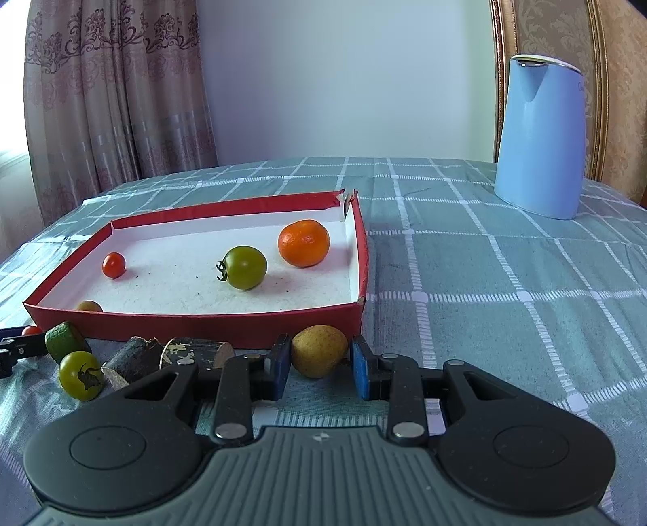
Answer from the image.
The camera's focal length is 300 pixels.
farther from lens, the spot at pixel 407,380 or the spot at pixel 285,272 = The spot at pixel 285,272.
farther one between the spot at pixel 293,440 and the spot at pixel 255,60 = The spot at pixel 255,60.
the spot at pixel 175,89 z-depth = 104.3 centimetres.
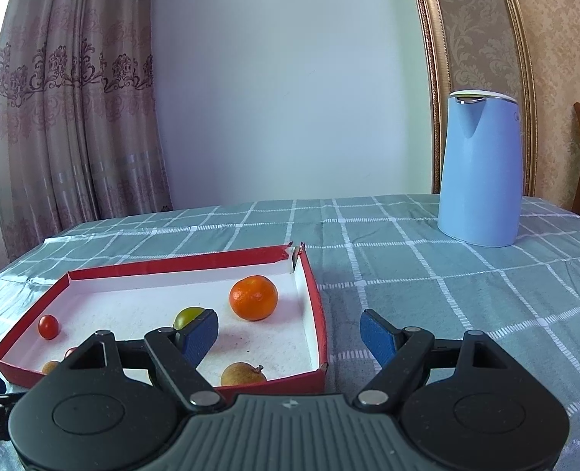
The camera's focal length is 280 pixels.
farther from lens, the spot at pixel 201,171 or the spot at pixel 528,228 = The spot at pixel 201,171.
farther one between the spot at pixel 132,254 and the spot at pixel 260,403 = The spot at pixel 132,254.
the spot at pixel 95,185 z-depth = 95.2 centimetres.
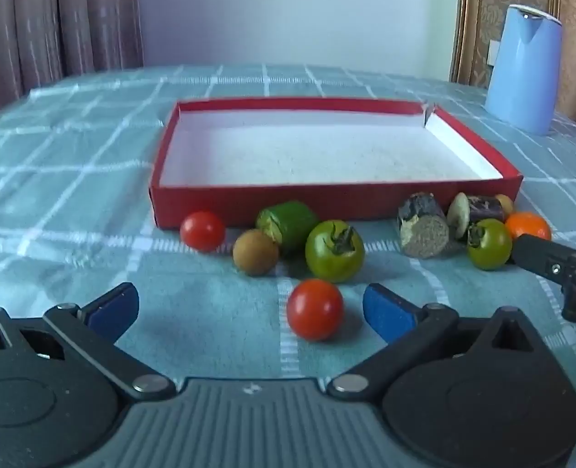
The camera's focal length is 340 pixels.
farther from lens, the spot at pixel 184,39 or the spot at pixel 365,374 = The spot at pixel 184,39.
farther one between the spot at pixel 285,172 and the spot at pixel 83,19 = The spot at pixel 83,19.
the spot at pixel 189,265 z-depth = 19.3 centimetres.
